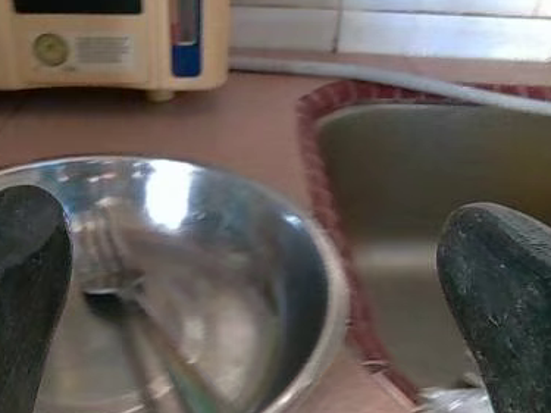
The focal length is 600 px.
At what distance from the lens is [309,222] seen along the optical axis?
22.1 centimetres

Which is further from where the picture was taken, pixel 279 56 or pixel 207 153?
pixel 279 56

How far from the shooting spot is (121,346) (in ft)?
0.67

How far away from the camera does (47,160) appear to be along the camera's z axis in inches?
9.52

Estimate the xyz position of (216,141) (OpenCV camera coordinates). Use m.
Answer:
(-0.036, -0.039, 0.351)

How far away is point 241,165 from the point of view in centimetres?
32.9

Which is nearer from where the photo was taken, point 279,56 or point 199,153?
point 199,153

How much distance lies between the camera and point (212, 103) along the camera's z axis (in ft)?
1.30

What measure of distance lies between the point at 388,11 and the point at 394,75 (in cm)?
8.6

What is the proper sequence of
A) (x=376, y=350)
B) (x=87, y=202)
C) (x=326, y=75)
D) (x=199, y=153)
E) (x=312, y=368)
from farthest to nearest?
1. (x=326, y=75)
2. (x=199, y=153)
3. (x=87, y=202)
4. (x=376, y=350)
5. (x=312, y=368)

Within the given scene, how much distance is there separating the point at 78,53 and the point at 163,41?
0.05 meters

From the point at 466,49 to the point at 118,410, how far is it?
1.486 feet

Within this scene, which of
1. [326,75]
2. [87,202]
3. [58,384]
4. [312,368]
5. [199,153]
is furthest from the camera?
[326,75]

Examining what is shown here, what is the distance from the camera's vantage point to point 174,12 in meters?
0.33

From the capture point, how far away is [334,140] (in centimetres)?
43.6

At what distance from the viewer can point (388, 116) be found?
1.482 feet

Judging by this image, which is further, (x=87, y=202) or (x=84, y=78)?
(x=84, y=78)

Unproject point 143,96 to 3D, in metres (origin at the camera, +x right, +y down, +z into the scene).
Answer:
(-0.091, -0.075, 0.394)

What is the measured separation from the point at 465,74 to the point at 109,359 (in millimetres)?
397

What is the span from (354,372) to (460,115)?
0.30 meters

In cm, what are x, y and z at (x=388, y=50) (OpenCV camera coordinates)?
(9.7, -13.6, 52.0)

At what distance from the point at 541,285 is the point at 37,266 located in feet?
0.22

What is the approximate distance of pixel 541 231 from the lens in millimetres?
90
